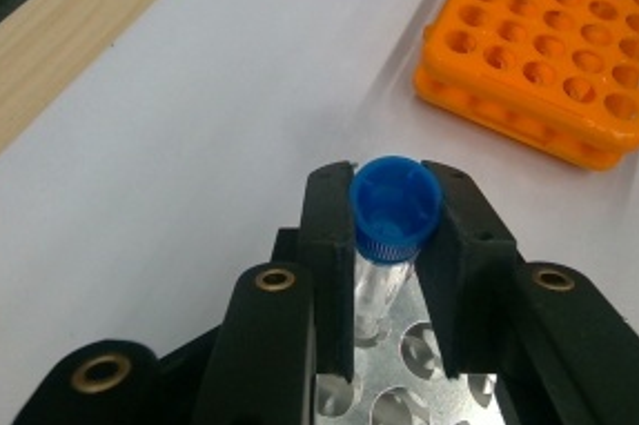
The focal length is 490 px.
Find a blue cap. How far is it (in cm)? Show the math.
Position in the image: (395, 188)
Endpoints: (389, 156), (405, 259)
Size in the image = √((405 − 389)² + (259 − 156)²) = 104 px
True size ≈ 2.1 cm
Distance from the camera = focal length × true size ÷ size in the image = 490 × 2.1 ÷ 104 = 9.9 cm
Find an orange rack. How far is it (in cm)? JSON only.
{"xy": [546, 47], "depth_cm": 27.3}
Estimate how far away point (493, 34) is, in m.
0.266
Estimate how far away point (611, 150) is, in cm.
24.9
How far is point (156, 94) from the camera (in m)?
0.293
